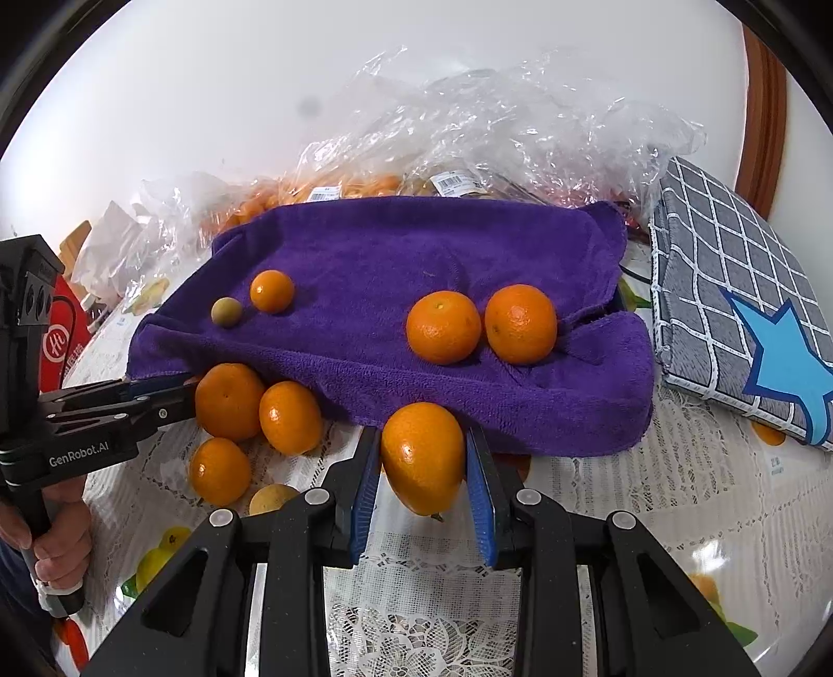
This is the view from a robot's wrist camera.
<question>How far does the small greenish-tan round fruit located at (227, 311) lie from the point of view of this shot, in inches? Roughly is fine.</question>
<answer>Roughly 8in</answer>
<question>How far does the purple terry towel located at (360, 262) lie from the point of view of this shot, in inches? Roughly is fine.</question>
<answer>Roughly 10in</answer>
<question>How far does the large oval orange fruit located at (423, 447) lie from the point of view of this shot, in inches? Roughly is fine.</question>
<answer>Roughly 4in</answer>
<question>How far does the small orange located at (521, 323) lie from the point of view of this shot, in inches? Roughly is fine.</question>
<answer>Roughly 6in</answer>
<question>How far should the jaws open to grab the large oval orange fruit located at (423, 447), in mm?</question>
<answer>Roughly 28mm</answer>
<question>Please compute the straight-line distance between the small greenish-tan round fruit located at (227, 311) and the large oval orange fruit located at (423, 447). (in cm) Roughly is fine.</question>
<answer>Roughly 19cm</answer>
